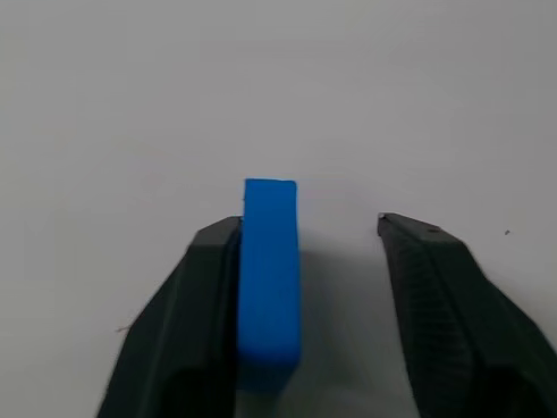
Question: Guess how far the edge-up blue block is from the lens. Answer in a sentence.
Answer: The camera sees the edge-up blue block at a depth of 76 millimeters.

